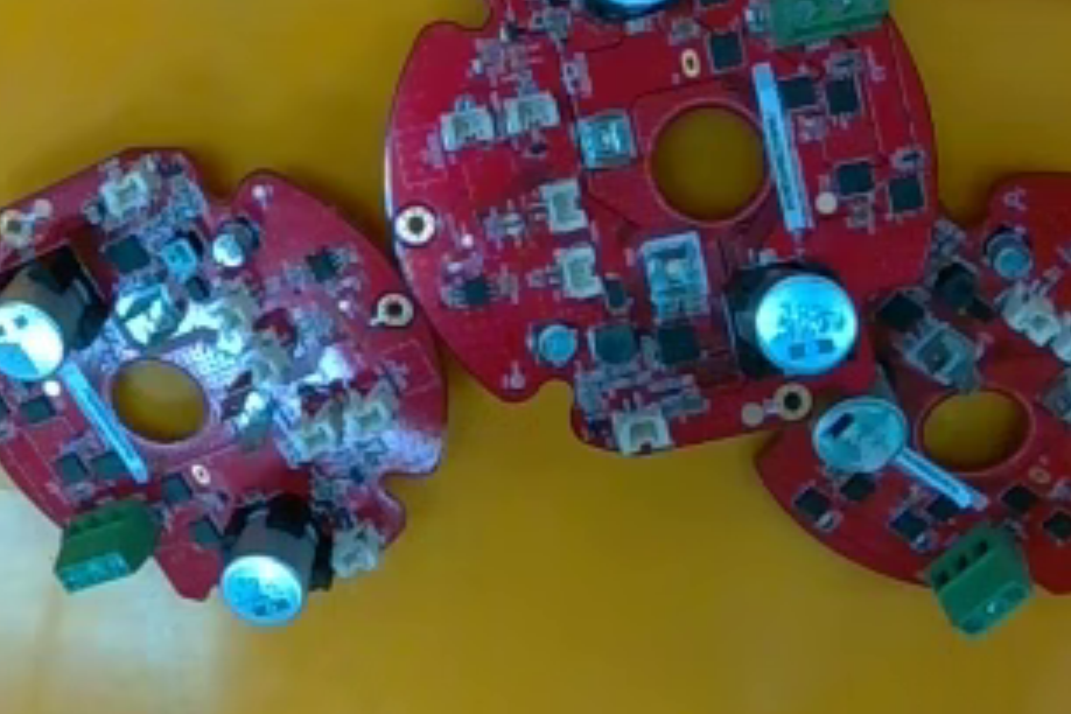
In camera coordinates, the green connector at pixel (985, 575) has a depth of 25.8 centimetres.
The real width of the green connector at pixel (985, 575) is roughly 1.8 centimetres.
